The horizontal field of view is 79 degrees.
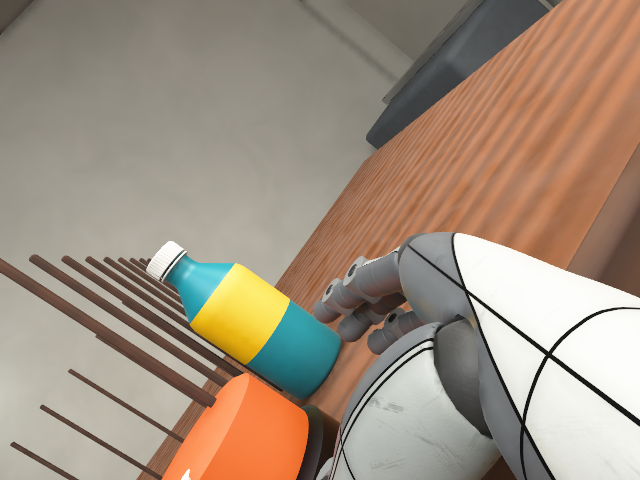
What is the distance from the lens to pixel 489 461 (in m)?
0.079

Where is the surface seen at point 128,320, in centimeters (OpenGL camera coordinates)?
(-14.0, -5.9, -28.6)

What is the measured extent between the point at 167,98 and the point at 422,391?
2.336 m

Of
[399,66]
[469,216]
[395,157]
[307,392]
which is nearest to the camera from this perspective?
[469,216]

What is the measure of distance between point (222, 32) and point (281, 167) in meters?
0.818

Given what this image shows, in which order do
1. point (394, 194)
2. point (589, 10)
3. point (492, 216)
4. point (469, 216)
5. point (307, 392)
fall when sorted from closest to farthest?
point (492, 216), point (469, 216), point (307, 392), point (589, 10), point (394, 194)

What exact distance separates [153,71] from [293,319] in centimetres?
219.4

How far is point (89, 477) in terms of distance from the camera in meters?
1.939

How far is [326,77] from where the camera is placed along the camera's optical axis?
7.527 ft

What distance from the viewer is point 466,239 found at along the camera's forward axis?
11.2 cm

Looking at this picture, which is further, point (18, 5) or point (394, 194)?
point (18, 5)

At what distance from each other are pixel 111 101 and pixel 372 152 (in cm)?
144.6

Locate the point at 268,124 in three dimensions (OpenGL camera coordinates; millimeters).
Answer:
(-291, 652, -2211)

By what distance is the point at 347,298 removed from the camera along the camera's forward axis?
0.193 metres

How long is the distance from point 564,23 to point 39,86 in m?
2.373

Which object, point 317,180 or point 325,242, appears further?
point 317,180

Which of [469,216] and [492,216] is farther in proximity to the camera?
[469,216]

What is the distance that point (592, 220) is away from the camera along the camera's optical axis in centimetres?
18.3

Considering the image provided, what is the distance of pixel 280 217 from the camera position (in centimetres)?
219.7

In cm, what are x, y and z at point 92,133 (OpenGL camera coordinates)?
(-117.7, 55.1, -202.5)

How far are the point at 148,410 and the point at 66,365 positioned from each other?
1.508ft

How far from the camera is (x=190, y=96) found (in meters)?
2.134

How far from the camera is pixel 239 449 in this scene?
0.619 feet
